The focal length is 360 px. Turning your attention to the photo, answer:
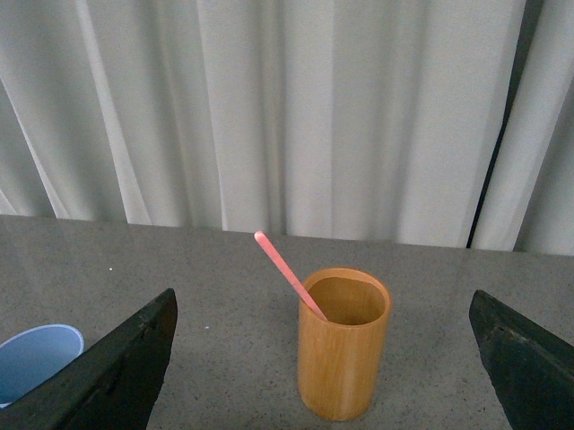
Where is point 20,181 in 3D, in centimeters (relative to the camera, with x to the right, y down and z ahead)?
(-53.4, -7.8, 70.5)

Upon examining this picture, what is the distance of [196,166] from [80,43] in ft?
0.842

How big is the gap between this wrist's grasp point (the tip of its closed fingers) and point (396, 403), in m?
0.330

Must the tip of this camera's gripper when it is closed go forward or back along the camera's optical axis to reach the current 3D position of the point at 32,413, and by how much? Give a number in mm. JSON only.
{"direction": "back", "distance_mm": 41}

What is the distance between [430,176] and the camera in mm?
552

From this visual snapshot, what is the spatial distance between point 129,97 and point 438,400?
578 millimetres

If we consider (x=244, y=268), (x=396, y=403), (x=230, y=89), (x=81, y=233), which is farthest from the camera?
(x=81, y=233)

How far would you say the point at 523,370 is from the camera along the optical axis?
79mm

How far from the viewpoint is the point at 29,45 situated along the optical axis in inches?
21.22

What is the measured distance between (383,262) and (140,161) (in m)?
0.440

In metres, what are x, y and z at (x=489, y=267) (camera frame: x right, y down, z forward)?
(0.316, 0.074, 0.557)

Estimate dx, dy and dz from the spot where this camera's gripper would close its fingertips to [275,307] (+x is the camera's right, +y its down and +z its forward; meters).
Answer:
(-0.025, 0.097, 0.387)

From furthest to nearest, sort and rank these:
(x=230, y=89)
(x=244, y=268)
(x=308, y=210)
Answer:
(x=308, y=210) > (x=244, y=268) > (x=230, y=89)

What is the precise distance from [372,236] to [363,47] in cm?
32.0

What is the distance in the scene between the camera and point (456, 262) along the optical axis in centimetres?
56.9

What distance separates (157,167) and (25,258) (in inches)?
10.59

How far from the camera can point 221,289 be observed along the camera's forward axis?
521mm

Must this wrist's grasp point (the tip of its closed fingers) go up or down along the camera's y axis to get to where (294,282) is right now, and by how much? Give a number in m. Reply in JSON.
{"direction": "down", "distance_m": 0.028}

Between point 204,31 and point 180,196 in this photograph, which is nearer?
point 204,31

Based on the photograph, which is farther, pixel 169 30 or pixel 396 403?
pixel 169 30

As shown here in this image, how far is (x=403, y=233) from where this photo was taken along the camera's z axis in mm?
620

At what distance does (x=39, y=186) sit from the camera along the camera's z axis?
2.327ft

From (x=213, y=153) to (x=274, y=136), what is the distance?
10.6 centimetres

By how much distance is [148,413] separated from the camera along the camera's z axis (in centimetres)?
8.5

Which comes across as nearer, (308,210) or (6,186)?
(308,210)

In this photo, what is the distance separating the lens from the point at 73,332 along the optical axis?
31.5 centimetres

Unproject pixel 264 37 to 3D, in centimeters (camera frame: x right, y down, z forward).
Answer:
(-3.4, -26.1, 50.5)
